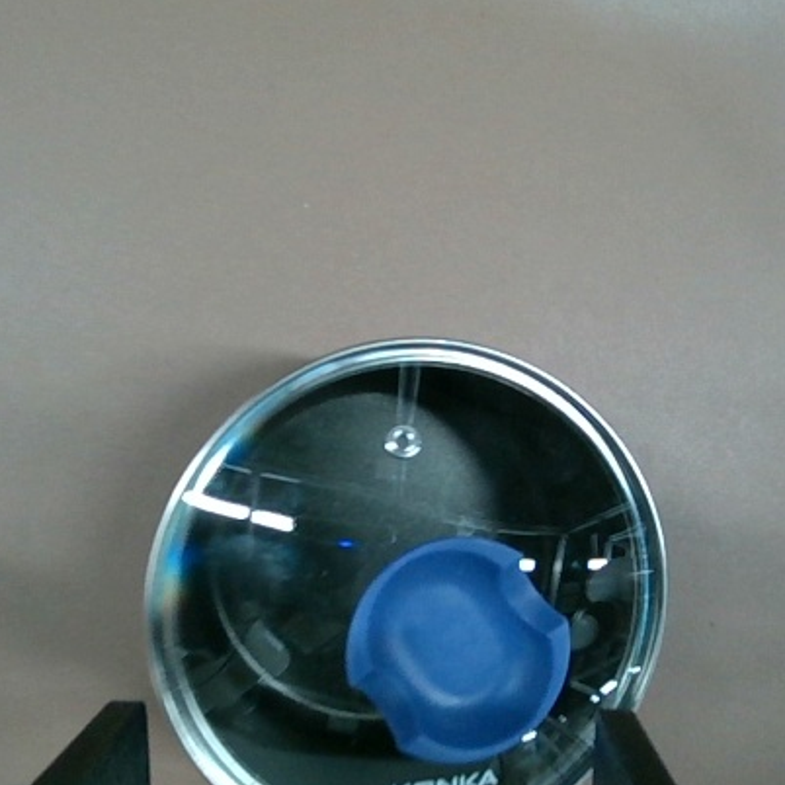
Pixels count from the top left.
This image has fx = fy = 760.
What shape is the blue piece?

Round with notched sides

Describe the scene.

A round, shiny lid or cover with a clear rim and dark interior sits on a plain grayish-brown surface. A blue piece with notched sides is at its lower right, and bright lights reflect off the glossy top. Two dark gripper fingers show at the bottom edge of the photo.

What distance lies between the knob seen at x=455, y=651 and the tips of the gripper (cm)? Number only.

4.4

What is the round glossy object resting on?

A plain grayish-brown surface

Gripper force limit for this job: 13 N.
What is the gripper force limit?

13 N

